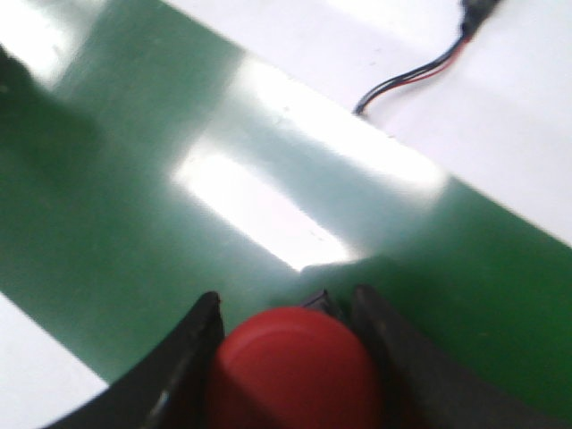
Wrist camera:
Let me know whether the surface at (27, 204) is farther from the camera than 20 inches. no
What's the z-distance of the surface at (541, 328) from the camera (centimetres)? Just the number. 16.8
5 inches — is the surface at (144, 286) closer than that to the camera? no
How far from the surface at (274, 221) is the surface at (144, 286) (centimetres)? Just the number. 6.4
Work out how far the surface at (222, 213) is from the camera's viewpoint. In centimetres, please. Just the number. 19.2
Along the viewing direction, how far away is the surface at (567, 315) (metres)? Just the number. 0.167
